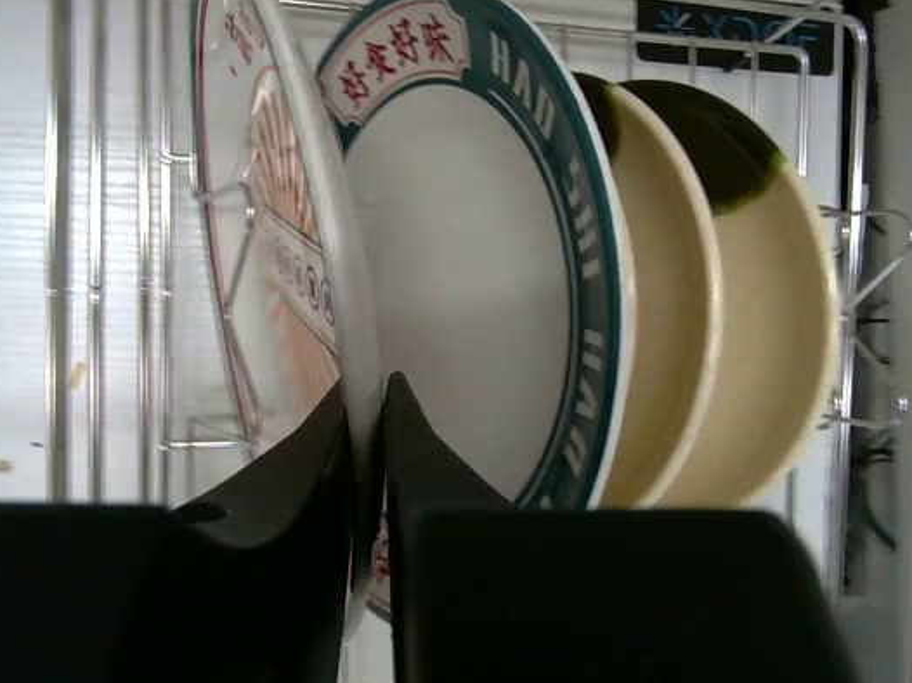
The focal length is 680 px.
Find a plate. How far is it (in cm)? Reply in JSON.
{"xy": [779, 354], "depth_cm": 18.8}
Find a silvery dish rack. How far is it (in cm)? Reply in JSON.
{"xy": [872, 413], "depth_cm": 35.5}
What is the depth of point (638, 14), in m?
0.314
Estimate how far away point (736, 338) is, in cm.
20.1
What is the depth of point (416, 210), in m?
0.199
